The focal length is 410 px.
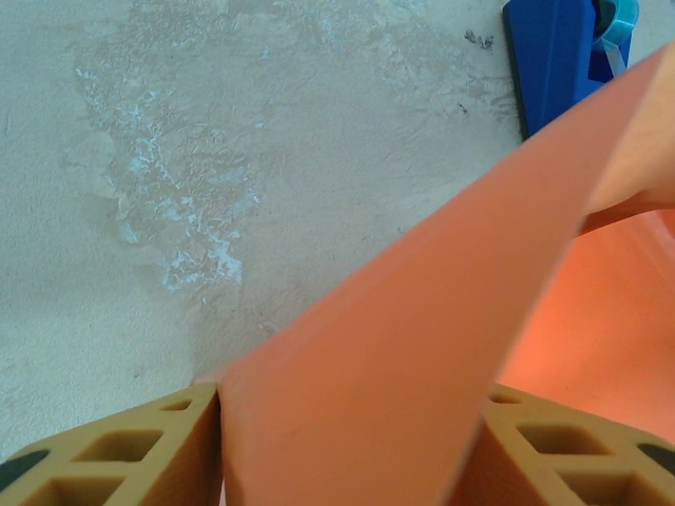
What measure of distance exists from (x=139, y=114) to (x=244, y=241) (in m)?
0.092

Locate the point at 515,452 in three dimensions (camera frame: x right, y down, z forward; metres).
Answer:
(0.028, 0.032, 0.063)

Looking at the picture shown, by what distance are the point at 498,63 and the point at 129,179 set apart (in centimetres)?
30.2

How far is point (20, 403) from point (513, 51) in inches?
16.22

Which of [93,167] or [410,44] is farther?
[410,44]

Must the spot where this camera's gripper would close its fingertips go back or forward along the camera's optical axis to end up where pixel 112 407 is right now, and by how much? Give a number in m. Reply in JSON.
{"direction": "forward", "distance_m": 0.100}

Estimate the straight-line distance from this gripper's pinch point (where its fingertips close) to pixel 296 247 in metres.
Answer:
0.157

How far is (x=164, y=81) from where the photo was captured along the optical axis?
0.778ft

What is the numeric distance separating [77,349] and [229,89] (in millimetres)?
167

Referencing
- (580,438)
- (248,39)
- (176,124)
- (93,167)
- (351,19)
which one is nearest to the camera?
(580,438)

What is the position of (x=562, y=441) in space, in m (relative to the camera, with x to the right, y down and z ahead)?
(0.041, 0.034, 0.072)

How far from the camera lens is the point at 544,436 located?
0.233ft

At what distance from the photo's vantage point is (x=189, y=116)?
23.8 centimetres

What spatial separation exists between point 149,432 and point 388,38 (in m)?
0.311

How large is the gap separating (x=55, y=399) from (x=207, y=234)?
10.5 cm

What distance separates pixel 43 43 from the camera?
0.218 m

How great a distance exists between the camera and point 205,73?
0.247 m

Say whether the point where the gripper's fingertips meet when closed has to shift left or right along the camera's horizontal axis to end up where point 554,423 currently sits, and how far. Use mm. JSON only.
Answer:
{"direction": "right", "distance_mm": 37}

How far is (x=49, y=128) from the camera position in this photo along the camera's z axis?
0.210 m

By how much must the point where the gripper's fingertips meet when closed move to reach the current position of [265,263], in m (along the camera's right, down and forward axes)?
(-0.040, -0.027, 0.142)

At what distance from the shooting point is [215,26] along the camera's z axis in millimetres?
257

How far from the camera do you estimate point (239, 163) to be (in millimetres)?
243

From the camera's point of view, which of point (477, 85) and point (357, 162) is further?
point (477, 85)

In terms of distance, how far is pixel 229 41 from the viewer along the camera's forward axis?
0.258 meters

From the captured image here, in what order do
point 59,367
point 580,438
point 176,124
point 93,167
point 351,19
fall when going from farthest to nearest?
1. point 351,19
2. point 176,124
3. point 93,167
4. point 59,367
5. point 580,438

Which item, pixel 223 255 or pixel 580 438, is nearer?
pixel 580 438

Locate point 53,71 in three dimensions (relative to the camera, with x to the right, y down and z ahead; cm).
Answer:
(-14.9, -9.6, 21.7)
